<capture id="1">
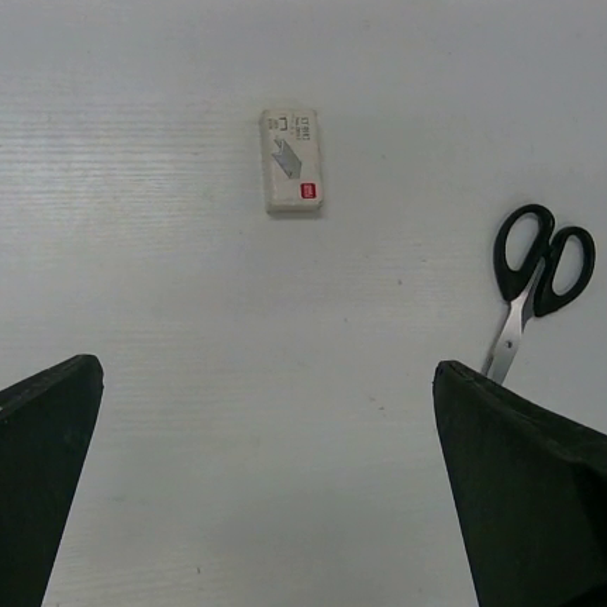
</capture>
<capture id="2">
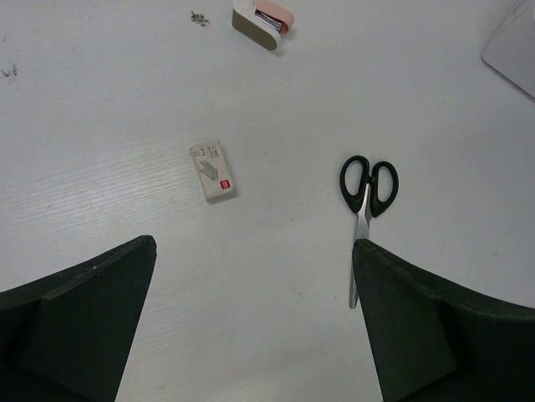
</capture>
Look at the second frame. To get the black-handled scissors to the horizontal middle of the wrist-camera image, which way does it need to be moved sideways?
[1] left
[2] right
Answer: 1
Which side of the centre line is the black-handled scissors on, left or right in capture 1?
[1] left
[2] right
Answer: 2
